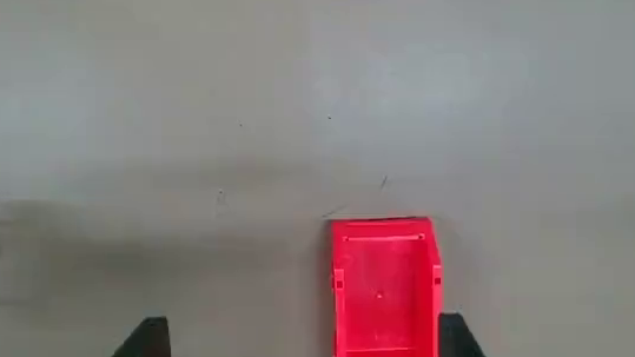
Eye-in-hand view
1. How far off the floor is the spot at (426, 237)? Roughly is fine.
2 in
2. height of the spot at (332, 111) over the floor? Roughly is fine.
0 in
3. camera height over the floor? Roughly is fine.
21 in
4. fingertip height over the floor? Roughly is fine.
15 in
